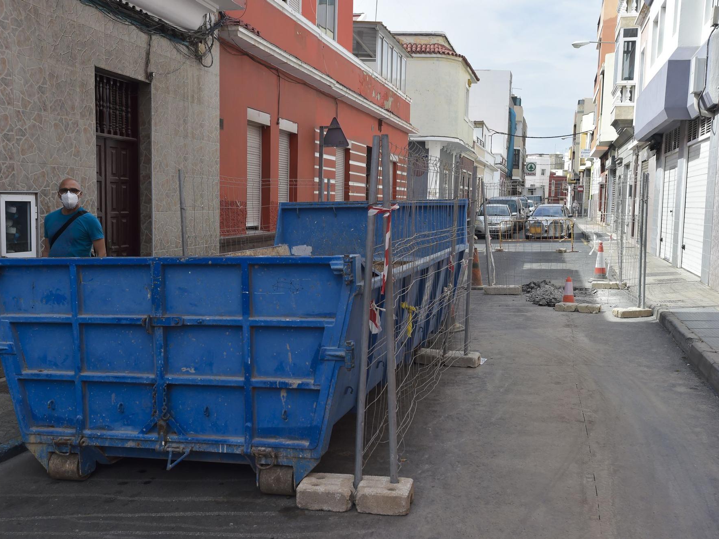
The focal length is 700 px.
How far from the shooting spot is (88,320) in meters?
4.50

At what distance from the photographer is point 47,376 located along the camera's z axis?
4.62m

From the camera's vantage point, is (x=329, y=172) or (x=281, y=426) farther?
(x=329, y=172)

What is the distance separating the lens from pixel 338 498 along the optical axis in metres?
4.17

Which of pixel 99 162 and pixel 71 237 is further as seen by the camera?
pixel 99 162

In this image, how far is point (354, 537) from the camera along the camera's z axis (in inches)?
152

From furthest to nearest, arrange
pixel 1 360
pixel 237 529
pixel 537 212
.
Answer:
pixel 537 212
pixel 1 360
pixel 237 529

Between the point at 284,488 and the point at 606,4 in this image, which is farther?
the point at 606,4

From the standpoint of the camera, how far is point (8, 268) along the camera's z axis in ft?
15.1

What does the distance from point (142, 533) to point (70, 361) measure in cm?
131

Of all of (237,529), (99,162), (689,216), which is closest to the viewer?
(237,529)

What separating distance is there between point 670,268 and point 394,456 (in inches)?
591

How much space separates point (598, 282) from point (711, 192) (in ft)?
9.26

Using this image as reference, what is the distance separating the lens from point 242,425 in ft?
14.4

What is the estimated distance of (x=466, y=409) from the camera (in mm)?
6346

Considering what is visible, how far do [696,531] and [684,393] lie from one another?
10.8ft

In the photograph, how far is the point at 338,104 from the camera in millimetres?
18663

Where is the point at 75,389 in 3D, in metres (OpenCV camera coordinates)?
(-1.85, 0.78, 4.61)

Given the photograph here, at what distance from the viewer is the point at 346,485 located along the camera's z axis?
4243mm

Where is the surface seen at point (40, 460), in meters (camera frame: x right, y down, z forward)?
(-2.14, 1.28, 4.74)

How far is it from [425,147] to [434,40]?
17.6 feet

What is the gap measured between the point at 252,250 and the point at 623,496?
3752mm

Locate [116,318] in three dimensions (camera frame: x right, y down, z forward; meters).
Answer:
(-1.54, 0.31, 4.46)
